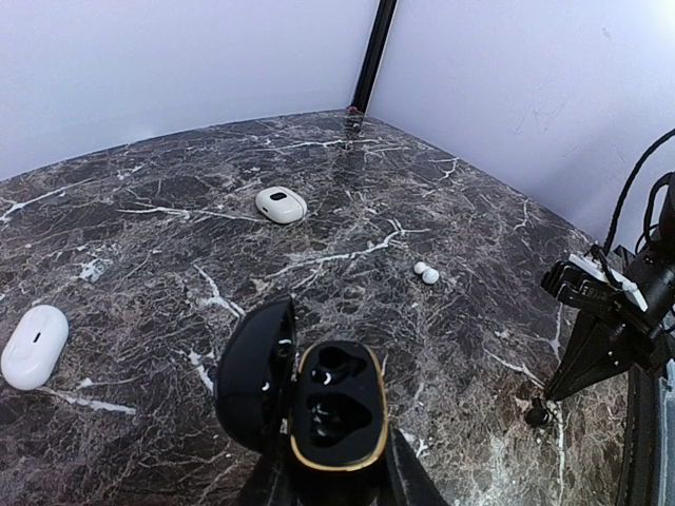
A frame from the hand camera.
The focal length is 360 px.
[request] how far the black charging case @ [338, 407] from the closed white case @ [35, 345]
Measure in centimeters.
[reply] About 21.2 cm.
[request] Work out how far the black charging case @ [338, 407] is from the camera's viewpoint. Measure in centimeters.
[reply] The depth is 8.4 cm.
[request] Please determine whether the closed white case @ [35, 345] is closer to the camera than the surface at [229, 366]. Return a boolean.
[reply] False
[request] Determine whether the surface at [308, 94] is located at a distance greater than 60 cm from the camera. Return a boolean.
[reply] True
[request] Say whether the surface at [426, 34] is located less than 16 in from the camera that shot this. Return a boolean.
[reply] False
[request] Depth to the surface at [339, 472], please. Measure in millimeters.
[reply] Maybe 67 mm.
